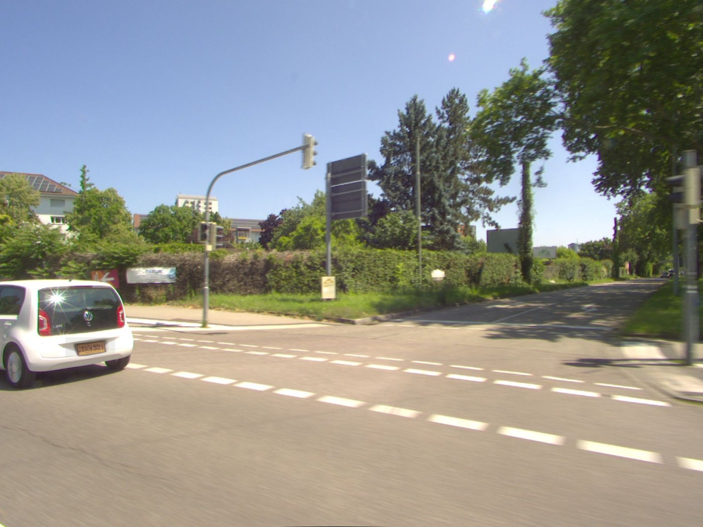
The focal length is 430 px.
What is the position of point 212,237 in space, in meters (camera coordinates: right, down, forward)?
(-4.39, -0.79, 13.51)

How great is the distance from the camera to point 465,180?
138 ft

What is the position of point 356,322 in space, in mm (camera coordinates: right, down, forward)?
(173, 1892, 14417)

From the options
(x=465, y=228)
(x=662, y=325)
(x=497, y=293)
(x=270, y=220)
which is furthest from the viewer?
(x=270, y=220)

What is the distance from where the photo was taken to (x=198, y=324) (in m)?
13.7

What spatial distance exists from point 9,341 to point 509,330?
36.1 feet

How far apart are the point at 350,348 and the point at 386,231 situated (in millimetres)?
18278

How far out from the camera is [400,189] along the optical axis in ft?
103

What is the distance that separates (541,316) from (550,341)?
576cm

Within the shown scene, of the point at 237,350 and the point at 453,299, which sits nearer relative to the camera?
the point at 237,350

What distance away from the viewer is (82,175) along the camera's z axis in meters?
43.4

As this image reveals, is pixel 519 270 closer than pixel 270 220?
Yes

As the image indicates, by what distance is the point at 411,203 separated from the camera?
32.6m

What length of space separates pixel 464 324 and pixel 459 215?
24.9 meters

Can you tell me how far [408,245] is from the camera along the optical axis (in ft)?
89.1

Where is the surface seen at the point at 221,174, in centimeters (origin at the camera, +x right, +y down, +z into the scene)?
(-400, -262, 1312)

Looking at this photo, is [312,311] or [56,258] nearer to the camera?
[312,311]

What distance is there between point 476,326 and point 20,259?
2052 cm

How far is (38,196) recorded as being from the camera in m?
55.9

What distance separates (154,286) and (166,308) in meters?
2.30

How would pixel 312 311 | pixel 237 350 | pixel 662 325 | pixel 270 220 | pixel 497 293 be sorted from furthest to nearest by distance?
pixel 270 220, pixel 497 293, pixel 312 311, pixel 662 325, pixel 237 350

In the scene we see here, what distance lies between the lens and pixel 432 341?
1043 centimetres

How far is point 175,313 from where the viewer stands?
16366mm
